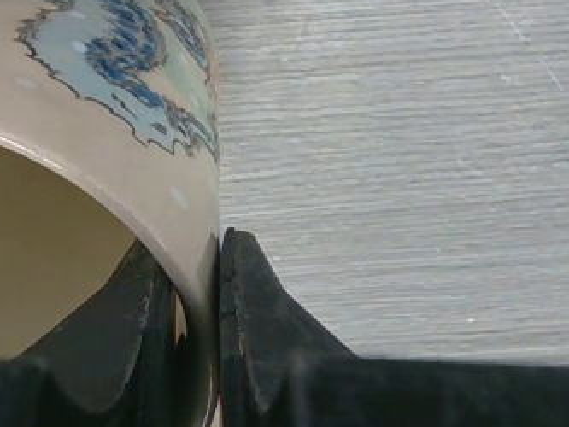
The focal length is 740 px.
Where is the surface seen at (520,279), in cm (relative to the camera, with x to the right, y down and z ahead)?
(9.7, 2.7, 32.4)

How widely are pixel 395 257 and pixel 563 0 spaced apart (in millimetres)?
116

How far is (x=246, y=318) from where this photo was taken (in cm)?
9.6

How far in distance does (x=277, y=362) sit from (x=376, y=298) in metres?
0.243

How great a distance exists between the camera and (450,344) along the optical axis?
33.6cm

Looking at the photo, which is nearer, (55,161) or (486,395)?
(486,395)

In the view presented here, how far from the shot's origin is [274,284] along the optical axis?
4.40 inches

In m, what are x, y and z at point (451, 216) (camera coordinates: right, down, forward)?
(0.066, 0.000, 0.306)

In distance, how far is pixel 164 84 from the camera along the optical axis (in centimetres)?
14.0

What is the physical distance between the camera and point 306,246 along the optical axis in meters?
0.305

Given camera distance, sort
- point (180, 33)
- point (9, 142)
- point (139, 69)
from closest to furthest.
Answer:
point (9, 142) → point (139, 69) → point (180, 33)

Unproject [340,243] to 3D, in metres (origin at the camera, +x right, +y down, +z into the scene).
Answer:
(0.022, 0.012, 0.306)

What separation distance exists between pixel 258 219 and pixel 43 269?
5.09 inches

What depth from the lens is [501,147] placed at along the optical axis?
0.964 feet

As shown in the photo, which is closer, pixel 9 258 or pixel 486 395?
pixel 486 395

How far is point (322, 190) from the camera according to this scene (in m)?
0.294

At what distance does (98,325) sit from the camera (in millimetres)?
92

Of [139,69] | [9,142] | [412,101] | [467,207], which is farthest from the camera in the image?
[467,207]

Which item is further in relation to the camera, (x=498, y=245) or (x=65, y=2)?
(x=498, y=245)

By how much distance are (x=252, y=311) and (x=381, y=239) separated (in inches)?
8.38

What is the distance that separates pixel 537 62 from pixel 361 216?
0.286 ft

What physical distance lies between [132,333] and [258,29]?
19.0cm

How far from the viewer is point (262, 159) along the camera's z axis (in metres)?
0.285
